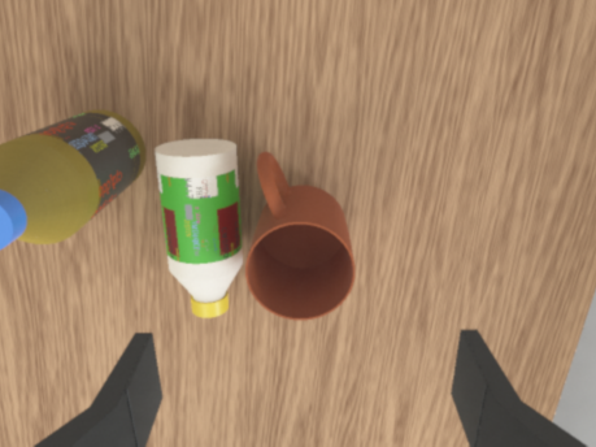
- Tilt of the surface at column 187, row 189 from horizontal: 3 degrees
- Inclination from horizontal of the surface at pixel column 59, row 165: 58 degrees
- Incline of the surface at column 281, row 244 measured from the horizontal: 0 degrees
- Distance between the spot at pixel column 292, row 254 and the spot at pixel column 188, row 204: 11 centimetres
